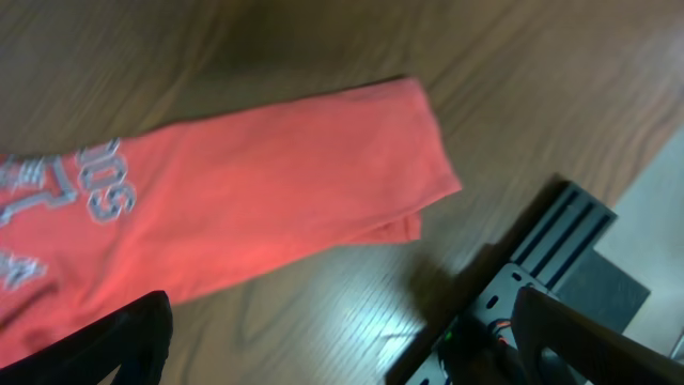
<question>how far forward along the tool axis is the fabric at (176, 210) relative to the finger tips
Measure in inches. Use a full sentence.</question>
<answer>The approach depth from the fingertips to the fabric at (176, 210) is about 10.7 inches.</answer>
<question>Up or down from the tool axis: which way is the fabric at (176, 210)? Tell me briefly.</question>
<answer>Move the gripper down.</answer>
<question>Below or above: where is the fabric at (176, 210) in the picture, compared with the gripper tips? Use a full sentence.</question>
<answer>In the picture, the fabric at (176, 210) is above the gripper tips.</answer>
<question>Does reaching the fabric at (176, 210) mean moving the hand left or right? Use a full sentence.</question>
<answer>With the gripper as reference, the fabric at (176, 210) sits to the left.</answer>
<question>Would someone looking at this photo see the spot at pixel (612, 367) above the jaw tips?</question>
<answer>No.</answer>
